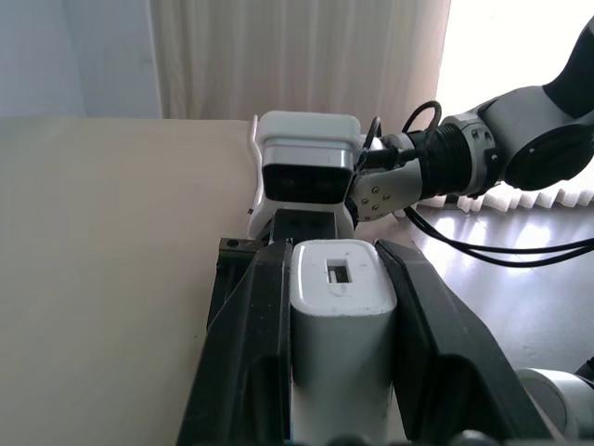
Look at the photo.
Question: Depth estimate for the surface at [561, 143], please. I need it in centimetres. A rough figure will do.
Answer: 26 centimetres

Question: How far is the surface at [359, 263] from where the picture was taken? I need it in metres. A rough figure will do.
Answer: 0.09 metres

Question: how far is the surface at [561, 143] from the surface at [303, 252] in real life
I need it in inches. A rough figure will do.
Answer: 10 inches

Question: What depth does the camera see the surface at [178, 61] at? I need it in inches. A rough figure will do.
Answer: 50 inches

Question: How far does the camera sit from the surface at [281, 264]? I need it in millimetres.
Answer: 82 millimetres

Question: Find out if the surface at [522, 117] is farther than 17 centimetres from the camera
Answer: yep

